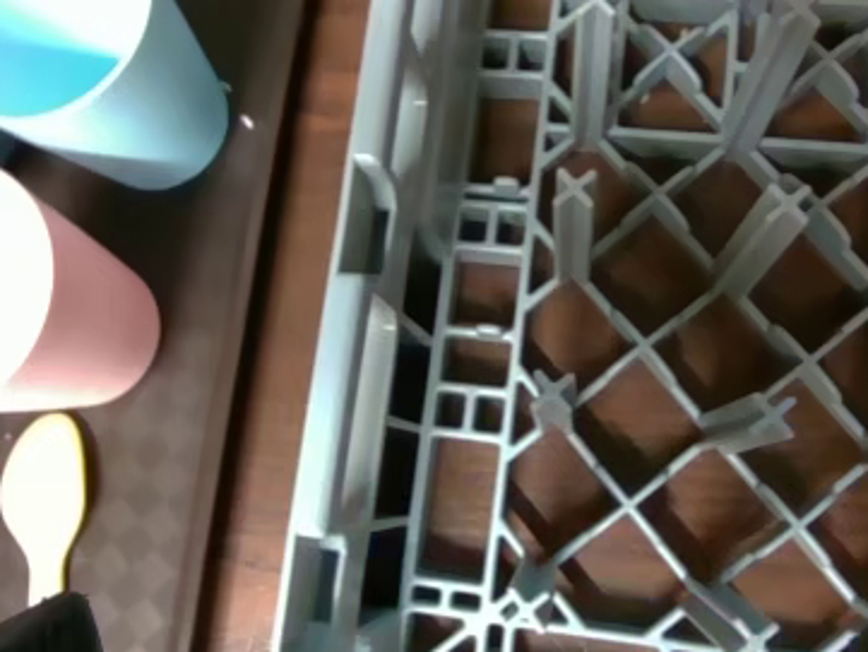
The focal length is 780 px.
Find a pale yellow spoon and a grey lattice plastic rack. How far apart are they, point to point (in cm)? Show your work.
Pale yellow spoon: pixel (46, 463), depth ≈ 29.6 cm
Grey lattice plastic rack: pixel (638, 299), depth ≈ 28.5 cm
Offset in the image plane ≈ 23.1 cm
Depth offset = 29.6 − 28.5 = 1.1 cm
Total distance = √(offset in the image plane² + depth offset²) = √(23.1² + 1.1²) = 23.1 cm
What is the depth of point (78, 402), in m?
0.29
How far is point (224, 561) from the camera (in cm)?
29.1
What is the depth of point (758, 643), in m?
0.24
